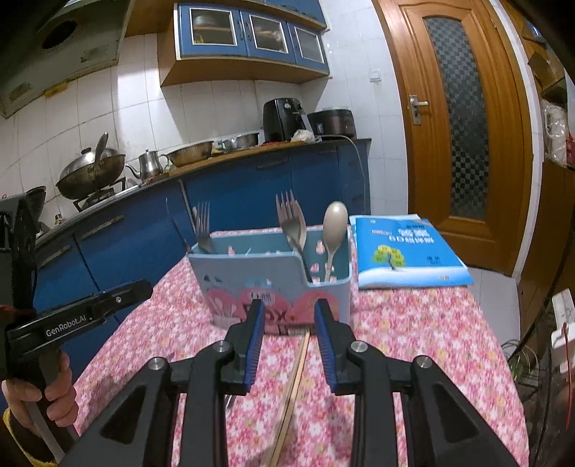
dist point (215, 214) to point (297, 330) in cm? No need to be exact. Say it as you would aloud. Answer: fifty-eight centimetres
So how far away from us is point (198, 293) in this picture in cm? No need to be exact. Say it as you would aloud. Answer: thirty-six centimetres
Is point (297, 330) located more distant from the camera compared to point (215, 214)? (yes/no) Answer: no
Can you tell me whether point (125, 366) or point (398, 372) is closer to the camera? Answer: point (398, 372)
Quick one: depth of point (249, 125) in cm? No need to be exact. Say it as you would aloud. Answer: one hundred twenty-four centimetres
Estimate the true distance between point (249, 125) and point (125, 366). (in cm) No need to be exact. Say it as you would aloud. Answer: one hundred forty-one centimetres
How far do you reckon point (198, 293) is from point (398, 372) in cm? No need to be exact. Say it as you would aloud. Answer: thirty-five centimetres
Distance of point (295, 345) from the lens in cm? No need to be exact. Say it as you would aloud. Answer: twenty-four centimetres
